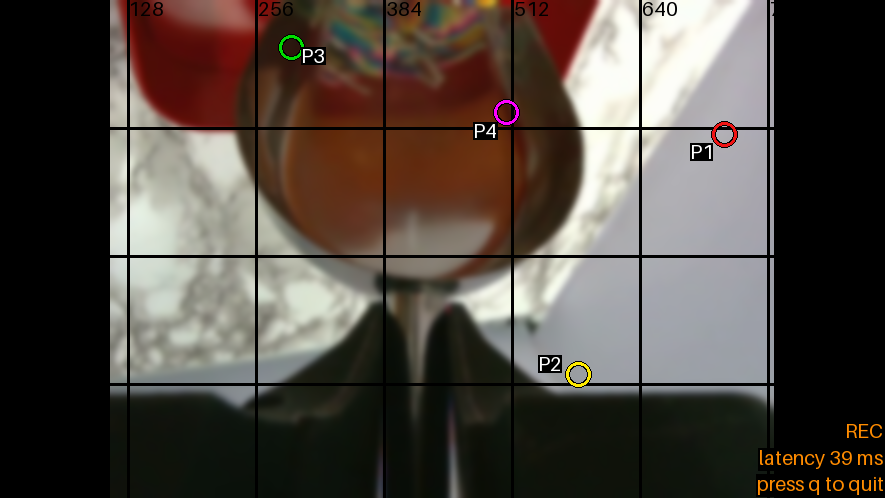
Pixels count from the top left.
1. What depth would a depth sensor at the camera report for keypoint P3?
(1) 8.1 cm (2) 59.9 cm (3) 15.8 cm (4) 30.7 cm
(3)
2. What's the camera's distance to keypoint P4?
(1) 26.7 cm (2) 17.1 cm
(2)
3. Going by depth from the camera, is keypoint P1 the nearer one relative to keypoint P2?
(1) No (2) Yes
(2)
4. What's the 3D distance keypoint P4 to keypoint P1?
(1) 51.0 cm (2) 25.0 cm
(2)
